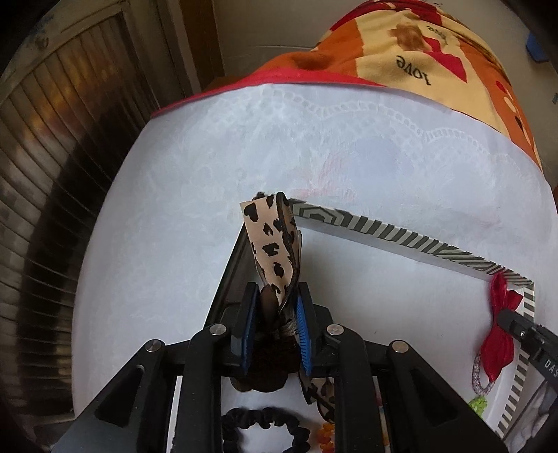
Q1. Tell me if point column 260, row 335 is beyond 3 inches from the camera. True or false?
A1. True

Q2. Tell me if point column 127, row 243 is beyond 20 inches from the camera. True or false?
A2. False

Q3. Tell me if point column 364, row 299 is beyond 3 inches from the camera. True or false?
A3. True

